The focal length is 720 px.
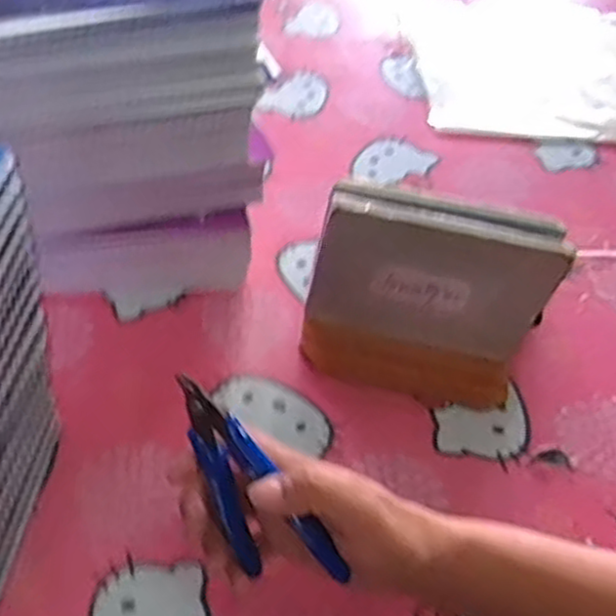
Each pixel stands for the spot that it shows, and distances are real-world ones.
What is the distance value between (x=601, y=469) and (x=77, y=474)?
33.9 cm

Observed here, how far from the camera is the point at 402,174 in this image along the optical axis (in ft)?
2.19

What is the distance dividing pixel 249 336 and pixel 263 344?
0.040ft

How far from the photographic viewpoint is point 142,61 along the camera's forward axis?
0.38 m

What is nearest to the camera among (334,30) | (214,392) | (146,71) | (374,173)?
(146,71)

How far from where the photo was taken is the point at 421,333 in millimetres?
527

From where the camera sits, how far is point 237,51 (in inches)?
15.80

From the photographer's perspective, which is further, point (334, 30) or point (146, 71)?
point (334, 30)

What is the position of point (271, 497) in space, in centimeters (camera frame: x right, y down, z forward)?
(-1.7, 8.5, 33.3)

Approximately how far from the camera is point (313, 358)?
1.722 ft

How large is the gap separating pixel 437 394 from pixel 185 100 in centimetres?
26.6

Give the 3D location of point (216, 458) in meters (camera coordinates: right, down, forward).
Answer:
(-0.045, 0.073, 0.357)

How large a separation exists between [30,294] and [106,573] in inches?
6.85

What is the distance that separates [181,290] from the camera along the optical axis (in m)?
0.54

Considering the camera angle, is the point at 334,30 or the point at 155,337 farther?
the point at 334,30

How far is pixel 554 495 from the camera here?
495 millimetres

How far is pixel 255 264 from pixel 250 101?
0.588ft

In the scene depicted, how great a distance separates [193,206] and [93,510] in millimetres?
214

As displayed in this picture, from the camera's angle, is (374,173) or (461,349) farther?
(374,173)

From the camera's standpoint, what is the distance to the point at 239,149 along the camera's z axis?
46.5cm

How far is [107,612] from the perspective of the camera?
0.40 m

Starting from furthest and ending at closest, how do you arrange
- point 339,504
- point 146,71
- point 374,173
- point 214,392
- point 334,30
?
point 334,30, point 374,173, point 214,392, point 146,71, point 339,504

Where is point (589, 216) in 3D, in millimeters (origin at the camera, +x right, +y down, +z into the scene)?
(243, -82, 672)
